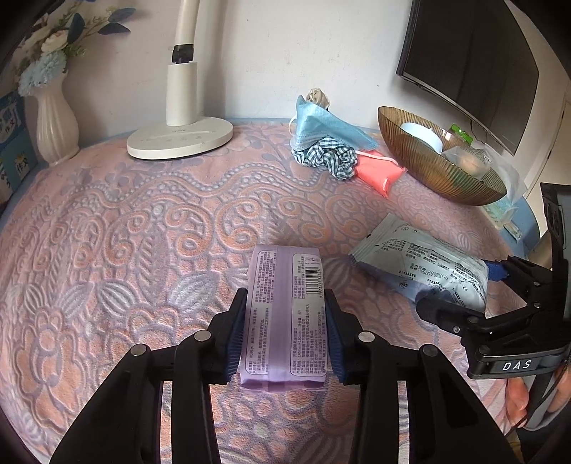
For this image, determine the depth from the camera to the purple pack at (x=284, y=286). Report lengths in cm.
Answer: ~11.0 cm.
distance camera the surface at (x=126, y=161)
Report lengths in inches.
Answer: ~8.3 in.
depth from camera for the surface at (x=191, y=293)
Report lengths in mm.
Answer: ~126 mm.
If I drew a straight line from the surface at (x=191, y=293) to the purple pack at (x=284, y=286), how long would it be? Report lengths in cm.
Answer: ~6.1 cm.
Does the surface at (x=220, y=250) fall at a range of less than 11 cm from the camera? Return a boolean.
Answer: False
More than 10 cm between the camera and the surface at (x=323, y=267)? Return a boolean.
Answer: True
